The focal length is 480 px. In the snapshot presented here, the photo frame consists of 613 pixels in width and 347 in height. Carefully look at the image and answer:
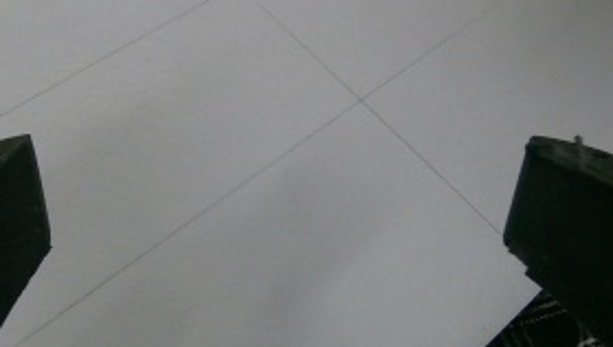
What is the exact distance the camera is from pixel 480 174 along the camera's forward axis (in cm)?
21.7

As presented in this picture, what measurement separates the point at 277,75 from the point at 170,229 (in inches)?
3.54

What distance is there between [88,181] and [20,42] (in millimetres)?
86

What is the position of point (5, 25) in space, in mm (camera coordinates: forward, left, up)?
(222, 148, 74)

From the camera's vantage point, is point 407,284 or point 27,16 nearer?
point 407,284

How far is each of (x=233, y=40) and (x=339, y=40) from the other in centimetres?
5.2

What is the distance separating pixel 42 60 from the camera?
215 mm

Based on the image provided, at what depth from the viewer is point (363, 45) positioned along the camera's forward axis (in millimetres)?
243

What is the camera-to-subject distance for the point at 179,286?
176 mm

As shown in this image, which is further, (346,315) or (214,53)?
(214,53)

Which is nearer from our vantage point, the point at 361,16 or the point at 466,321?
the point at 466,321

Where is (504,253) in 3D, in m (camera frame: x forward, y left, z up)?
(0.202, -0.079, -0.033)

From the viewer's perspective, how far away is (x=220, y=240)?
0.613ft

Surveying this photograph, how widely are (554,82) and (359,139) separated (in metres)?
0.10

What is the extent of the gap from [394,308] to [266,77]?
0.12 metres

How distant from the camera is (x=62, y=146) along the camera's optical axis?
196 millimetres

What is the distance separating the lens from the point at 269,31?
0.24m

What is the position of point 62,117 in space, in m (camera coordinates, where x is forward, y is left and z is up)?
(0.203, 0.109, 0.025)

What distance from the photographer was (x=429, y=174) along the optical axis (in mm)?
214

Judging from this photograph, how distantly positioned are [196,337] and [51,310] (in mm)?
55

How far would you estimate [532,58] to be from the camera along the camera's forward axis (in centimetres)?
25.2
